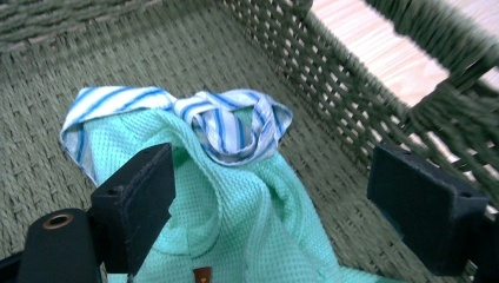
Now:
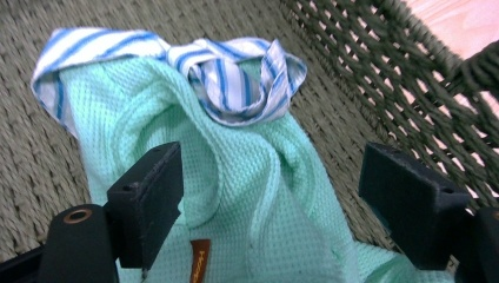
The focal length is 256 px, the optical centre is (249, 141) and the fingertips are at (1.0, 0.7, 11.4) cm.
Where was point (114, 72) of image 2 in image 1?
[130, 122]
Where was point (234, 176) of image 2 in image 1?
[232, 208]
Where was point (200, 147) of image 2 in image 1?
[201, 184]
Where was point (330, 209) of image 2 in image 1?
[316, 236]
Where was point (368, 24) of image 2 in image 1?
[338, 78]
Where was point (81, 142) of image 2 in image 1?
[99, 181]
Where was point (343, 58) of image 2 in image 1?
[322, 104]
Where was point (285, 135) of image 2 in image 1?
[275, 171]
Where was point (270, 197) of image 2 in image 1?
[262, 225]
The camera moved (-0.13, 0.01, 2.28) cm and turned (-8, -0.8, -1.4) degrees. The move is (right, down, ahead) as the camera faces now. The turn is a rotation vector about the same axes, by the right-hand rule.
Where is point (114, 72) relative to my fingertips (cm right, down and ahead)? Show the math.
In image 1: (130, 122)
Lens distortion: small
With the camera's turn undone = (130, 122) rotated by (8, 0.8, 1.4) degrees = (133, 83)
Disparity in x = 133 - 114 = 19 px
Pixels from centre = 133 - 249 = -116 px
Depth = (focal length · move right - pixels from centre · move ahead) / disparity = (256 · (-0.13) - (-116) · 2.28) / 19 = (-33.28 - (-264.48)) / 19 = 231.2 / 19 = 12.2 cm
Right of the camera = (x - centre x) · depth / focal length = (114 - 249) · 12.2 / 256 = -6.4 cm
Down from the camera = (y - centre y) · depth / focal length = (72 - 141) · 12.2 / 256 = -3.3 cm
Offset = (right, down, depth) - fingertips = (-6.4, -3.3, 12.2) - (1.0, 0.7, 11.4) = (-7.4, -4.0, 0.8) cm
Between the fingers? no
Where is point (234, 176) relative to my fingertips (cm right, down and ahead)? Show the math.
In image 1: (232, 208)
Lens distortion: small
With the camera's turn undone = (232, 208) rotated by (8, 0.8, 1.4) degrees = (235, 171)
Disparity in y = 171 - 176 = -5 px, too small to triangulate
Estimated depth ≈ 12.0 cm
Right of the camera = (x - centre x) · depth / focal length = (234 - 249) · 12.0 / 256 = -0.7 cm
Down from the camera = (y - centre y) · depth / focal length = (176 - 141) · 12.0 / 256 = 1.6 cm
Offset = (right, down, depth) - fingertips = (-0.7, 1.6, 12.0) - (1.0, 0.7, 11.4) = (-1.7, 0.9, 0.6) cm
Between the fingers? maybe
